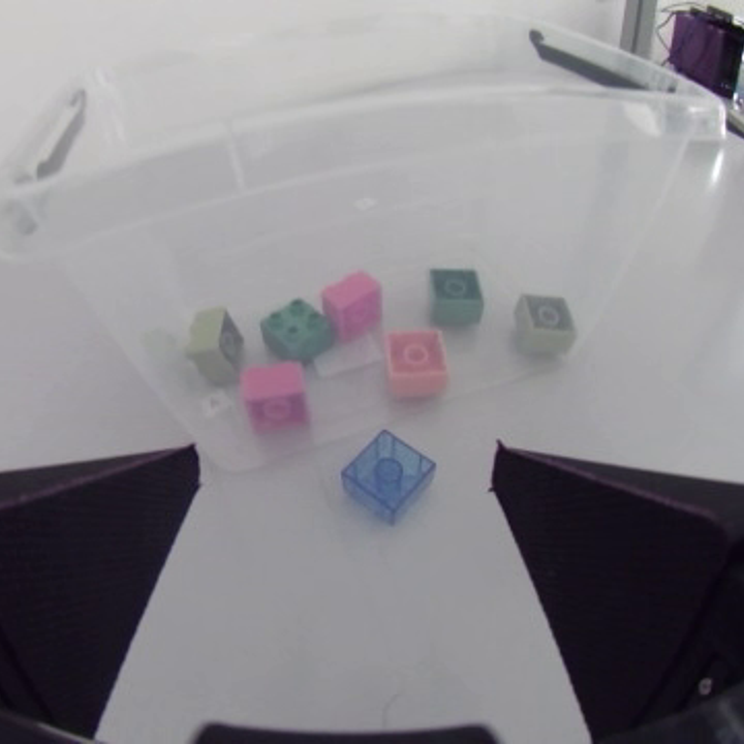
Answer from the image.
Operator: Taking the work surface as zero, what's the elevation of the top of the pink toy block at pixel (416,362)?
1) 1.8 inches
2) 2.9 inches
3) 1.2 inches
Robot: 2)
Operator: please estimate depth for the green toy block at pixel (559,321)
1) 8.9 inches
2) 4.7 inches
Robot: 1)
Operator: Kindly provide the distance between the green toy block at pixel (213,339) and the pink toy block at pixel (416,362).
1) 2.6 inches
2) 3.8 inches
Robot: 2)
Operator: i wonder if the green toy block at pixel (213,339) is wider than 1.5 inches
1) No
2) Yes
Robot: 1)
